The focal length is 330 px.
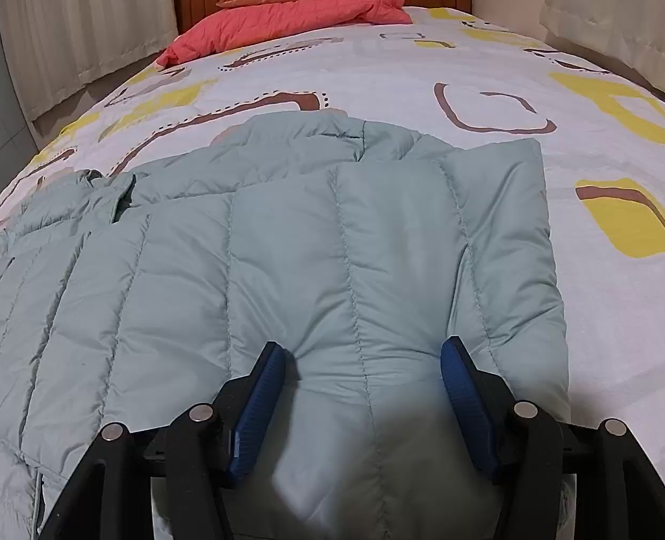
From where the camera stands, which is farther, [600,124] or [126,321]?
[600,124]

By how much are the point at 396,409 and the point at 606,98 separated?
1.676ft

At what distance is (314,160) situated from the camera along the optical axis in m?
0.188

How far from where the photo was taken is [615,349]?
0.097 meters

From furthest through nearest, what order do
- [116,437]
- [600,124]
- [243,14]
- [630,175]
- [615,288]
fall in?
1. [243,14]
2. [600,124]
3. [630,175]
4. [615,288]
5. [116,437]

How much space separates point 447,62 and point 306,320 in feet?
1.526

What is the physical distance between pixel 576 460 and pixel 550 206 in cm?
15.5

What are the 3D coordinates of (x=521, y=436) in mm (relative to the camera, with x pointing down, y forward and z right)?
(40, 61, 44)

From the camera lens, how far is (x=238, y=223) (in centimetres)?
15.3

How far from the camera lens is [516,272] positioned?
0.114 m

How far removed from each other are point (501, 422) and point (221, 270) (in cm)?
12.3

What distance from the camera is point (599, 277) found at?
122mm

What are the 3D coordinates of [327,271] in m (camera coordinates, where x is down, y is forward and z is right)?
(0.001, 0.131, -0.002)

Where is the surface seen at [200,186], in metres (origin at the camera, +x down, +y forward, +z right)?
(-0.051, 0.187, -0.083)

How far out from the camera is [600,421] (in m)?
0.081

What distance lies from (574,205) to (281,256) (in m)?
0.175

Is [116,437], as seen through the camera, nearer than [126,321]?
Yes

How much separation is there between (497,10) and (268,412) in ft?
4.822

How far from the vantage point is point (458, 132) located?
0.230m

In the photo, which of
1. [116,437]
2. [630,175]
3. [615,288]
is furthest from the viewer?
[630,175]

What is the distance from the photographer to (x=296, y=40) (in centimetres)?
69.6

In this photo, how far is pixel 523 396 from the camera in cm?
9.0

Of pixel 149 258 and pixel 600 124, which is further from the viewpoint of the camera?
pixel 600 124
